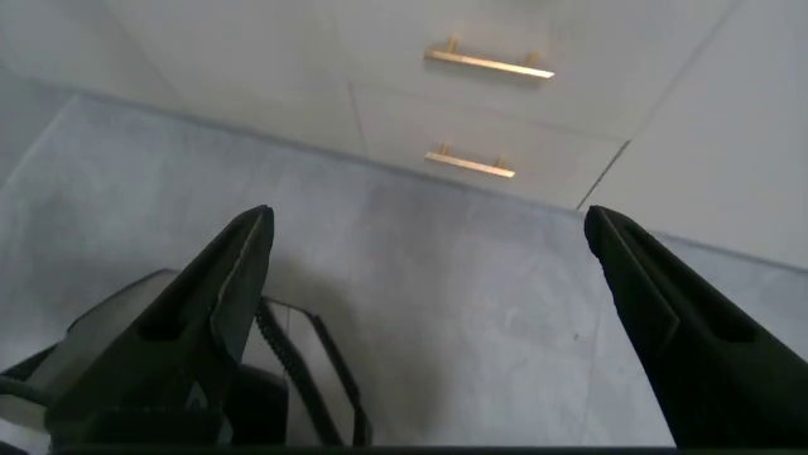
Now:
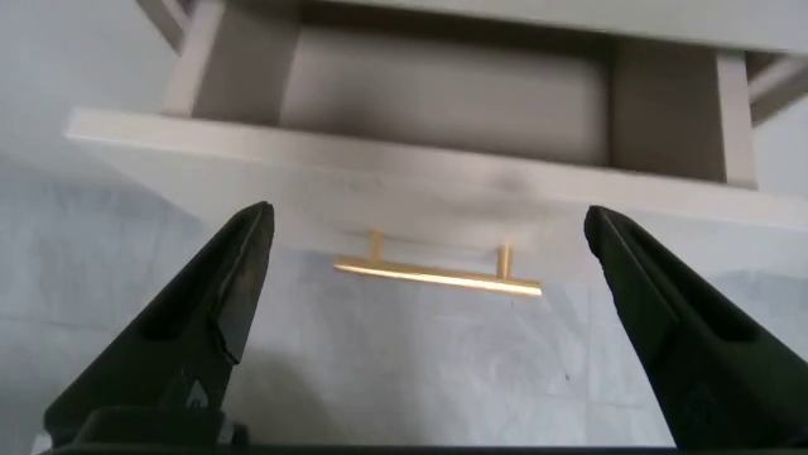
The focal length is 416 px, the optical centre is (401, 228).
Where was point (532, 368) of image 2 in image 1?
[544, 323]
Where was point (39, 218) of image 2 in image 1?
[164, 145]
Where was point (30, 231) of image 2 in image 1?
[156, 155]
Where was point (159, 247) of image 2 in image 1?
[249, 178]
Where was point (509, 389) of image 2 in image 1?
[521, 338]
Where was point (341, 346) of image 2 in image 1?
[380, 277]
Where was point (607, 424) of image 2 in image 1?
[609, 384]
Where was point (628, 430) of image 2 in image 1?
[628, 393]
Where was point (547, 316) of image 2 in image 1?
[564, 281]
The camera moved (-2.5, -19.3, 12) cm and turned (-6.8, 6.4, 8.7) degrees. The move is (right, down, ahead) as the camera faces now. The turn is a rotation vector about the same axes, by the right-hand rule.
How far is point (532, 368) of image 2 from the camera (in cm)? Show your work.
Match in image 1: (544, 323)
Lens distortion: small
Corrected for the turn = (544, 323) rotated by (6.8, -6.4, -8.7) degrees = (500, 252)
Parallax in y = 252 - 368 = -116 px
Pixels from centre = 252 - 228 = 24 px
Depth = (focal length * move down - pixels from centre * move ahead) / parallax = (416 * (-19.3) - 24 * 12) / (-116) = (-8028.8 - 288) / (-116) = -8316.8 / (-116) = 71.7 cm
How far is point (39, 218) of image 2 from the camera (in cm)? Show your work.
Match in image 1: (164, 145)
Lens distortion: small
Corrected for the turn = (164, 145) rotated by (6.8, -6.4, -8.7) degrees = (75, 129)
Parallax in y = 129 - 218 = -89 px
Pixels from centre = 129 - 228 = -99 px
Depth = (focal length * move down - pixels from centre * move ahead) / parallax = (416 * (-19.3) - (-99) * 12) / (-89) = (-8028.8 - (-1188)) / (-89) = -6840.8 / (-89) = 76.9 cm
